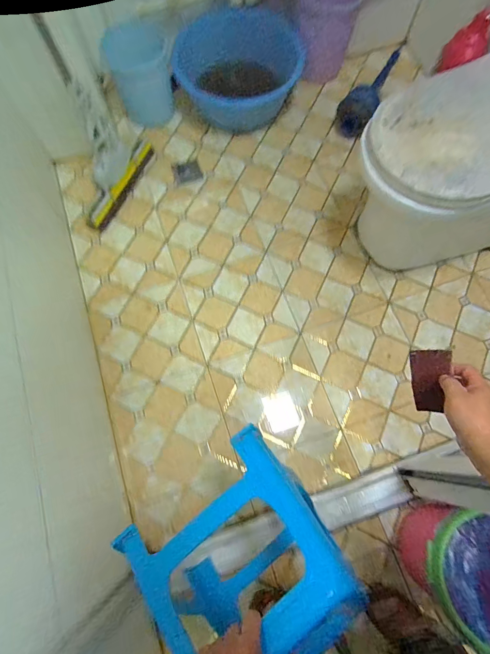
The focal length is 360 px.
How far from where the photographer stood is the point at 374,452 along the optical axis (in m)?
1.003

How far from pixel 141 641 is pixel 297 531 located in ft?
1.403

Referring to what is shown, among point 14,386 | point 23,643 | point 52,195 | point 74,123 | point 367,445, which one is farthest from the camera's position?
point 74,123

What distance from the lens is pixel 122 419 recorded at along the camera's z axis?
1.022 meters

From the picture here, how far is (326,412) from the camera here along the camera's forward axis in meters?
1.043

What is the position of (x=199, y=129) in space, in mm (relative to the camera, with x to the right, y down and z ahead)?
(-182, -786, 1429)

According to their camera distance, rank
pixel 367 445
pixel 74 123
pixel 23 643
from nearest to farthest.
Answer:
pixel 23 643
pixel 367 445
pixel 74 123

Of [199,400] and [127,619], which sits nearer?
[127,619]

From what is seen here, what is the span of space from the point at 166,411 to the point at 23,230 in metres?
0.593

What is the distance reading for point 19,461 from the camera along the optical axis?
0.570m

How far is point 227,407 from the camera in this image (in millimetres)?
1040

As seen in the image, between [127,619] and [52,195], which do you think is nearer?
[127,619]

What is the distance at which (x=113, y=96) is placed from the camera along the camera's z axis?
142.0 centimetres

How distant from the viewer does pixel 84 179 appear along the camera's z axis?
135.8cm

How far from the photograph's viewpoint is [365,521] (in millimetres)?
951

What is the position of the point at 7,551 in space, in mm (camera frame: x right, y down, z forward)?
(-325, 308, 493)

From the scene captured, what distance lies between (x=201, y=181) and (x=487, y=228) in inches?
39.13

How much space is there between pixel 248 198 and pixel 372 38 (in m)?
0.791

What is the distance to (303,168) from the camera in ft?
4.400

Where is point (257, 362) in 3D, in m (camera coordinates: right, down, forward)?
(0.038, 0.109, 1.100)

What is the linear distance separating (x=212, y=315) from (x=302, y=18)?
3.831 ft

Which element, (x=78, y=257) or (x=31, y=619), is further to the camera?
(x=78, y=257)

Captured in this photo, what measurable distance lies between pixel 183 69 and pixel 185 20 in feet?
0.487
